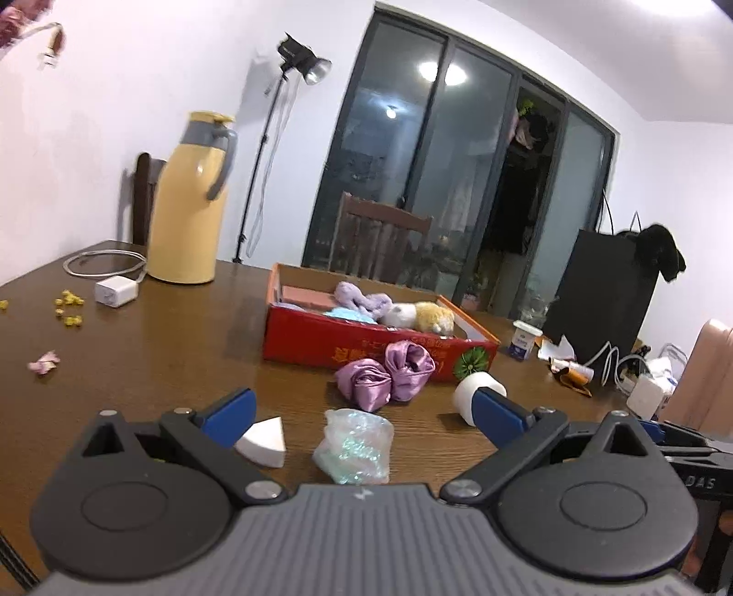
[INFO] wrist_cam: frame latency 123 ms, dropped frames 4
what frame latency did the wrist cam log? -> It logged a frame latency of 123 ms.
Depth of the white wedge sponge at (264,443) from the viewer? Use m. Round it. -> 0.24
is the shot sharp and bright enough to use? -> Yes, the room is well lit and most of the scene is fairly clear, though fine detail looks a bit smoothed.
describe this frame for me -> Two dark gripper arms with blue pads reach over a brown table holding a red box of soft items, a yellow jug and scattered small objects, with a dark-framed glass door and a lamp on a stand behind.
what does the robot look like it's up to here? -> It looks like a tabletop pick-and-place or tidying task, with small items in and around an open box.
